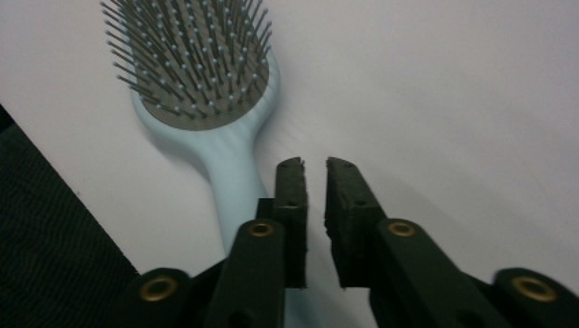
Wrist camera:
the brush at [198, 75] range from camera (cm): 13
viewer distance to pixel [417, 246] (cm): 6
farther of pixel [59, 293] and pixel [108, 59]: pixel [59, 293]
pixel [194, 74] distance from lens (cm): 14
